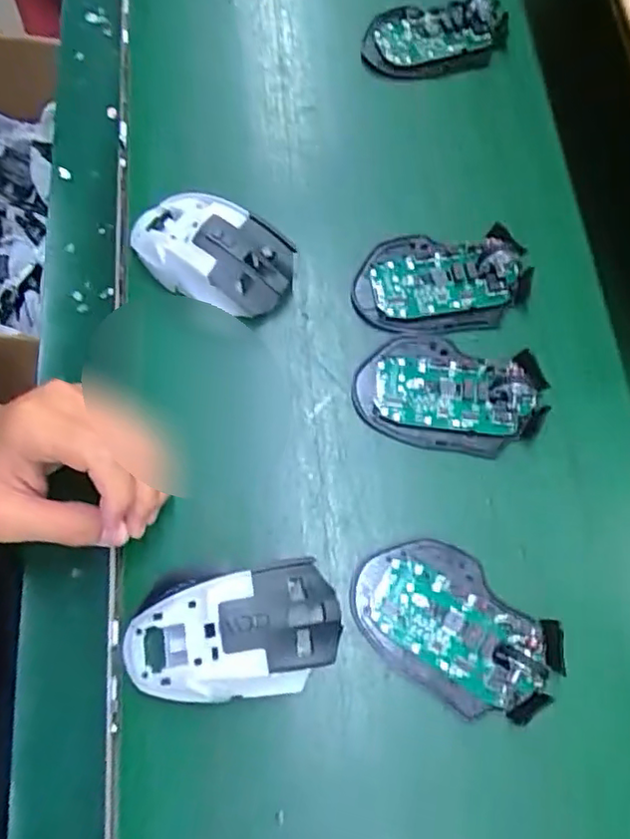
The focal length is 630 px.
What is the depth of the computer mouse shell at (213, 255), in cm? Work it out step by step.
Endpoints: (133, 226), (292, 288)
Real size ≈ 11.2 cm
Size in pixels = √((292 − 133)² + (288 − 226)²) = 171 px
Depth = focal length × real size / size in pixels = 630 × 11.2 / 171 = 41.3 cm
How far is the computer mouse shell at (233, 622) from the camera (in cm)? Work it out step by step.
Endpoints: (122, 661), (340, 615)
Real size ≈ 11.7 cm
Size in pixels = √((340 − 122)² + (661 − 615)²) = 223 px
Depth = focal length × real size / size in pixels = 630 × 11.7 / 223 = 33.1 cm
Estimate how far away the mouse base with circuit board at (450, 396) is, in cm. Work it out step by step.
Endpoints: (352, 381), (550, 409)
Real size ≈ 12.3 cm
Size in pixels = √((550 − 352)² + (409 − 381)²) = 200 px
Depth = focal length × real size / size in pixels = 630 × 12.3 / 200 = 38.7 cm
